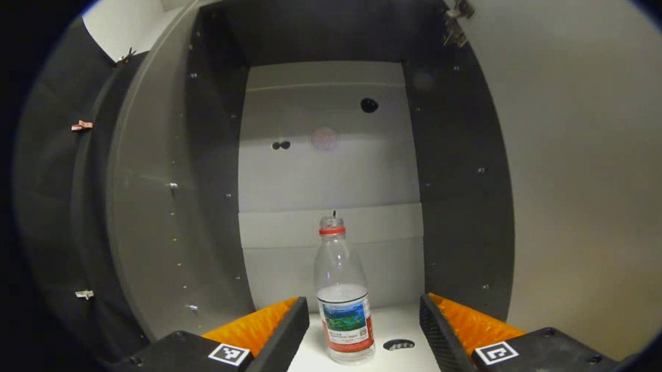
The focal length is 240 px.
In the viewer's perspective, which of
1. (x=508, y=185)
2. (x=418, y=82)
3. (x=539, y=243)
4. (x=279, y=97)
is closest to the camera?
(x=539, y=243)

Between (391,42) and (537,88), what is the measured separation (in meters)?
0.359

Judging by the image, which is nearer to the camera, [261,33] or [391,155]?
[261,33]

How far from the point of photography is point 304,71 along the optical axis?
480mm

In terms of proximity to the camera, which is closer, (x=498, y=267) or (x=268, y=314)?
(x=268, y=314)

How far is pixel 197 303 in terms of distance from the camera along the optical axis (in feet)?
0.747

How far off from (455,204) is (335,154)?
249mm

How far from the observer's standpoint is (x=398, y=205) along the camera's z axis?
1.432 ft

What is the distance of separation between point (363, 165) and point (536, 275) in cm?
36.7

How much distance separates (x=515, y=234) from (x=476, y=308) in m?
0.136

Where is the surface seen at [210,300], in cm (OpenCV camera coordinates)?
(-17.3, 17.7, 26.2)

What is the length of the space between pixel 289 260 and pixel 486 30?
0.497m

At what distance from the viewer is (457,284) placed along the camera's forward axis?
0.920 ft

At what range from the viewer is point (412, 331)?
301 mm

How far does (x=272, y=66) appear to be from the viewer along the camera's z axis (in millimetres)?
480

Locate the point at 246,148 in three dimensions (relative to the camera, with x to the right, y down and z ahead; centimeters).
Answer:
(-17.3, -8.5, 45.3)

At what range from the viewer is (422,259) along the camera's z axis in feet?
1.397

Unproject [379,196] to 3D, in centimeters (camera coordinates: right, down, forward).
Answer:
(9.3, 2.3, 44.6)

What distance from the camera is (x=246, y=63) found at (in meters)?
0.449

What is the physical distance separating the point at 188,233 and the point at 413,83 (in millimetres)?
489

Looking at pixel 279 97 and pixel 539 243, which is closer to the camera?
pixel 539 243

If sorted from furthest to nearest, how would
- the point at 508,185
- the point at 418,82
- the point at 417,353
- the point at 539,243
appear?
1. the point at 418,82
2. the point at 417,353
3. the point at 508,185
4. the point at 539,243

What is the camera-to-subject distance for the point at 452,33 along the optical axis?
0.748ft
